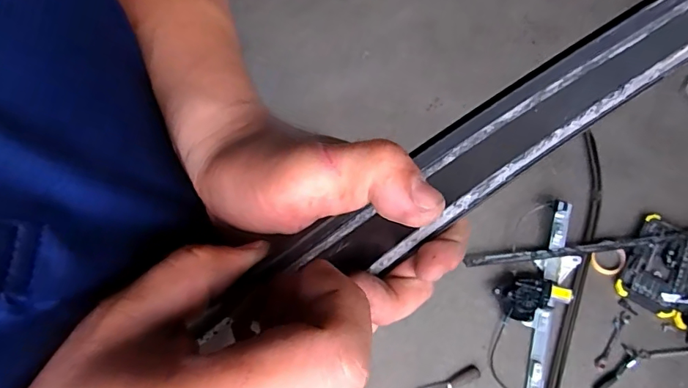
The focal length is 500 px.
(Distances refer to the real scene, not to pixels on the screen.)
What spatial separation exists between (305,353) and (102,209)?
0.11 metres

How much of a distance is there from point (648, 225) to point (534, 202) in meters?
0.30

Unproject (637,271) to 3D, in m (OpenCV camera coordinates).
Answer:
(0.771, 0.204, 1.258)

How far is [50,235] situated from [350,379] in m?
0.12

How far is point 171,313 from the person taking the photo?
0.589 feet

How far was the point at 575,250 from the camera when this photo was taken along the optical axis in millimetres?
1287

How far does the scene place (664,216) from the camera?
1.31 metres

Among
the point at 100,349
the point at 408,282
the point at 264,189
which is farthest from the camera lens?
the point at 408,282

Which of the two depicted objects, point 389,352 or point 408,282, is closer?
point 408,282

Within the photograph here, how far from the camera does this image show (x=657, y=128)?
1405 mm

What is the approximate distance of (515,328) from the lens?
1225mm

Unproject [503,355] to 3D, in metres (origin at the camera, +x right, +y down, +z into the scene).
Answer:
(0.398, 0.401, 1.211)

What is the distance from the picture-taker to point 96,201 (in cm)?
19.7

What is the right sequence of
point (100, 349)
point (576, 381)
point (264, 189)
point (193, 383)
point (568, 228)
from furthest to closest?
point (568, 228)
point (576, 381)
point (264, 189)
point (100, 349)
point (193, 383)

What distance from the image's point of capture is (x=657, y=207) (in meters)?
1.33

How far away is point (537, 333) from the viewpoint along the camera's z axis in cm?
121.2

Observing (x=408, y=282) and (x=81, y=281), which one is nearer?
(x=81, y=281)

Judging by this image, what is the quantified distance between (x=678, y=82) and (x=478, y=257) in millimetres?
803

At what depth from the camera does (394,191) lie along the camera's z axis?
0.18 m

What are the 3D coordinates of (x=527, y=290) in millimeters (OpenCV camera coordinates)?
(465, 243, 1231)

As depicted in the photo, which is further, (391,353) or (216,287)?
(391,353)

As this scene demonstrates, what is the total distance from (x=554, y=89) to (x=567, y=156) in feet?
4.49

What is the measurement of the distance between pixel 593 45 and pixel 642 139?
4.706 ft
